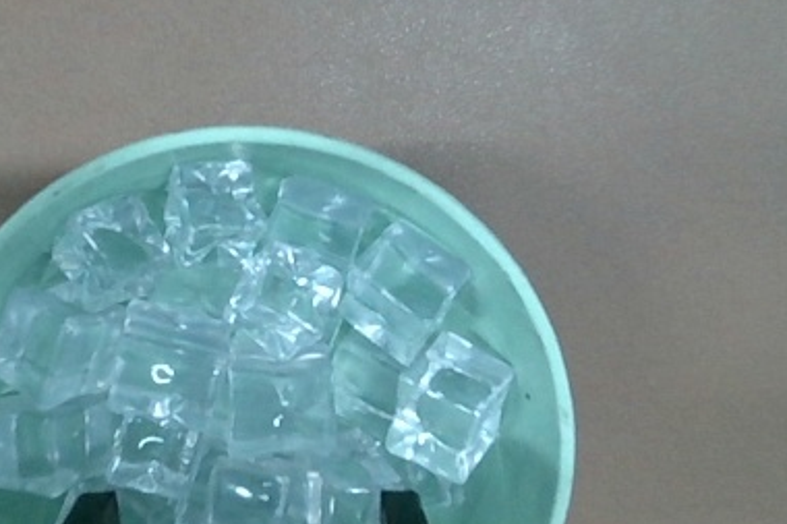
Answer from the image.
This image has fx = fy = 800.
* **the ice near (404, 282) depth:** 181 mm
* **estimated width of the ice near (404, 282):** 23 mm
